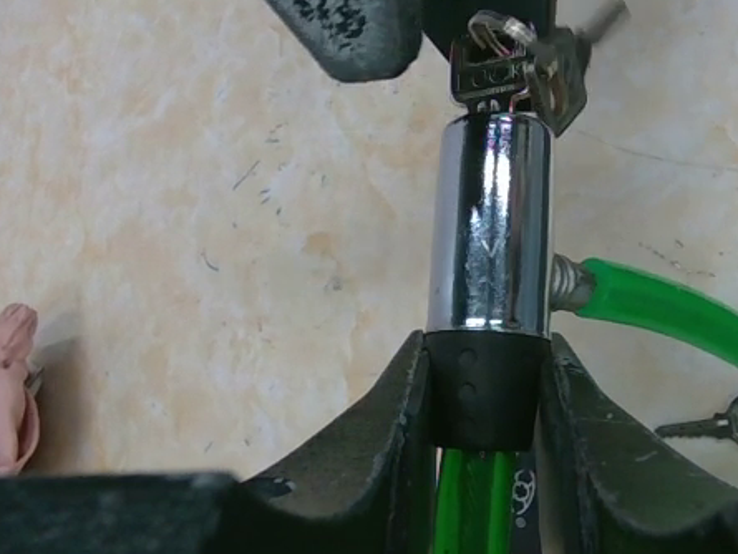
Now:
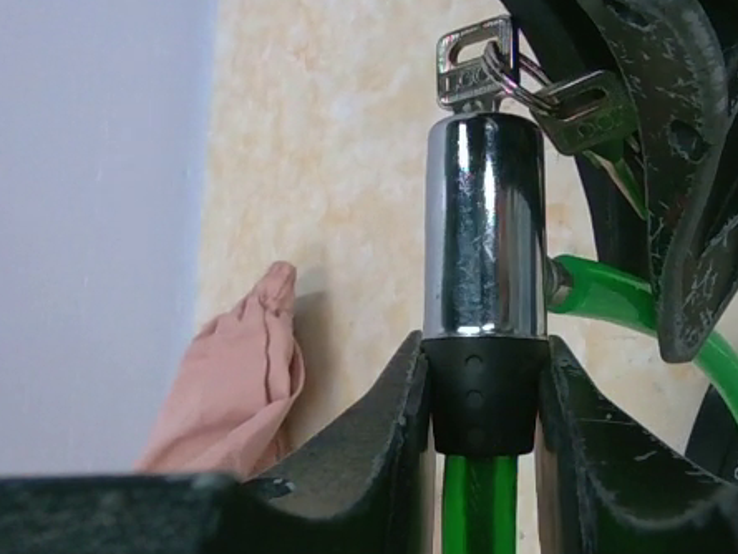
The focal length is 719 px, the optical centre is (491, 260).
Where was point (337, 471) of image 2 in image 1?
on the gripper
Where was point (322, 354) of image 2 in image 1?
[73, 408]
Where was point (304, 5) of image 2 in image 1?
[69, 23]
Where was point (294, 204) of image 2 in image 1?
[48, 241]
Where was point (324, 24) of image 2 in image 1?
[89, 42]
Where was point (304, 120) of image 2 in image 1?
[63, 147]
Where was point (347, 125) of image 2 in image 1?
[109, 152]
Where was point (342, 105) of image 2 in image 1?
[104, 130]
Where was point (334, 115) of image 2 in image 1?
[95, 141]
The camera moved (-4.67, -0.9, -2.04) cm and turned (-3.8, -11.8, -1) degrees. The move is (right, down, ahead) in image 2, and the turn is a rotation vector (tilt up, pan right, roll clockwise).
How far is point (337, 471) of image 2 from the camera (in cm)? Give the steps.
Same point in image 1: it moves with the camera, so can't triangulate
Estimated depth ≈ 7.9 cm
